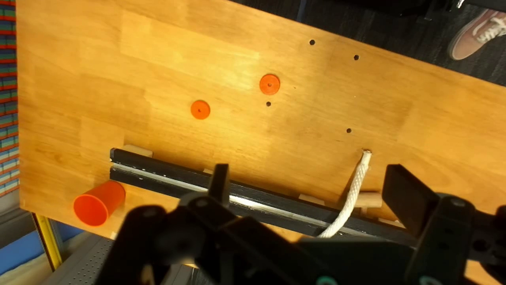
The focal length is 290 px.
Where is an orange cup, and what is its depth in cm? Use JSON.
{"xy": [95, 204], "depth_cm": 61.9}
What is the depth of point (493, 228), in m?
0.11
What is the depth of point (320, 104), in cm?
54.0
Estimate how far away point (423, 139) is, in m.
0.53
